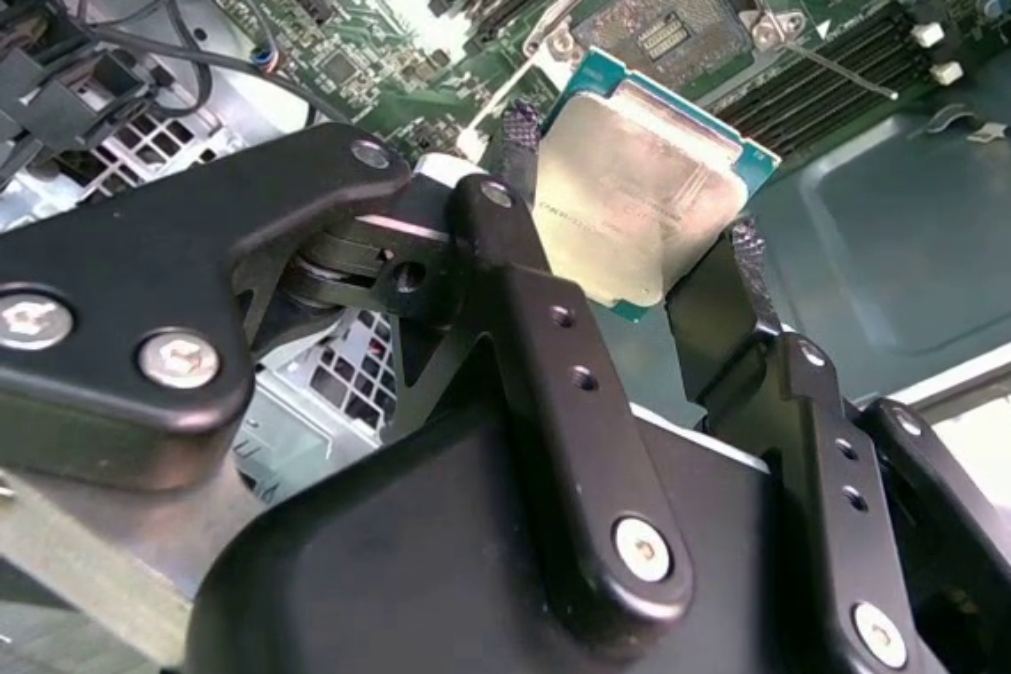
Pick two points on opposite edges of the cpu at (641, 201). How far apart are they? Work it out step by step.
Physical size ≈ 4.2 cm
Opposite edges: (539, 139), (711, 243)
Apparent size = sqrt((711 - 539)^2 + (243 - 139)^2) = 201 px
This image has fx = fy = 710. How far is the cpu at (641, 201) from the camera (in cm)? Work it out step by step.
Depth = focal length * physical size / apparent size = 710 * 4.2 / 201 = 14.8 cm
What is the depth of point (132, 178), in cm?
29.3
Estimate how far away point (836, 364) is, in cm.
23.7
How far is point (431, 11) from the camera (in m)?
0.275
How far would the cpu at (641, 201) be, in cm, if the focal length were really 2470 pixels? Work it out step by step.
Depth = focal length * physical size / apparent size = 2470 * 4.2 / 201 = 51.6 cm
